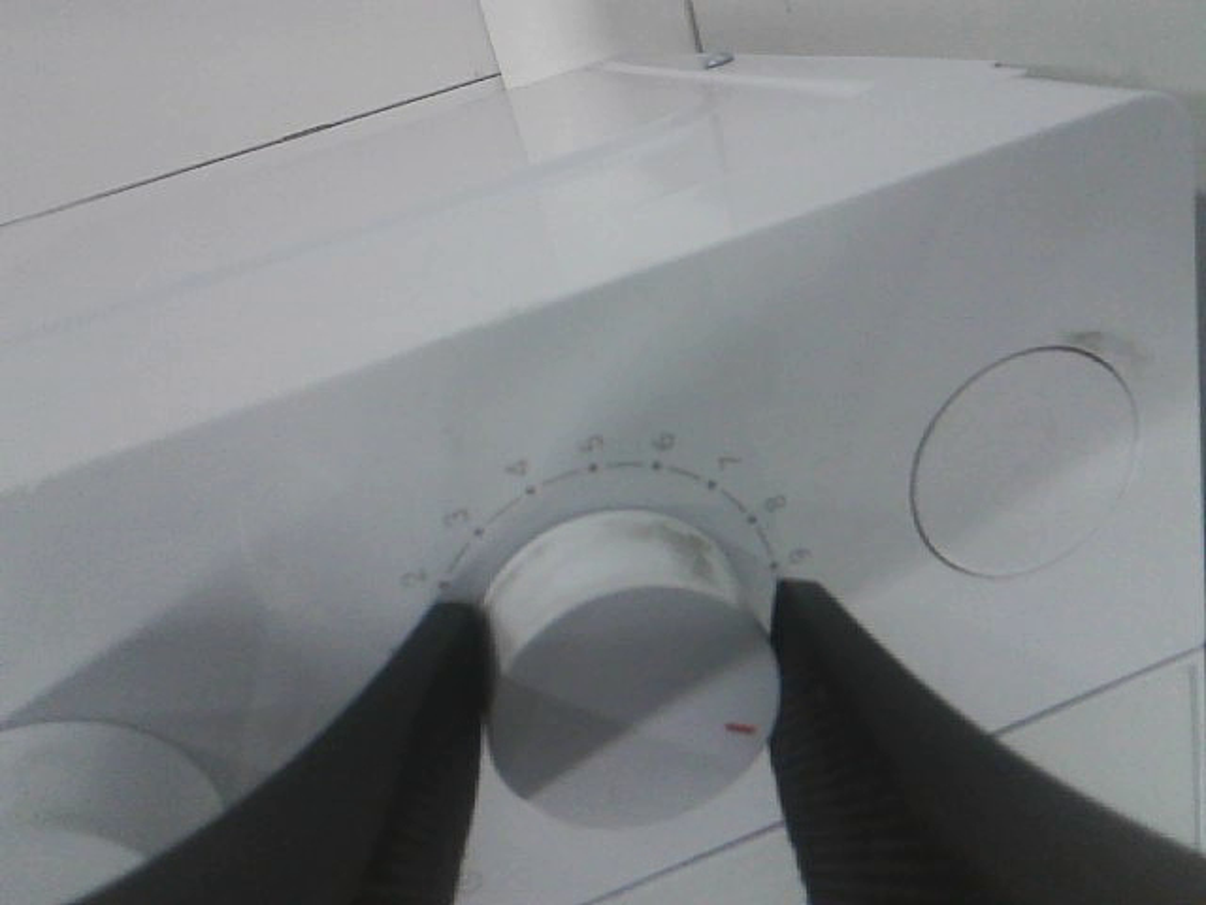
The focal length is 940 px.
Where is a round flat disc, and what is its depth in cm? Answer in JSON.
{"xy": [1027, 462], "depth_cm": 13.3}
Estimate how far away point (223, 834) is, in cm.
7.0
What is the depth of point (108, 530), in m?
0.108
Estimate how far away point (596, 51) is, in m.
0.485
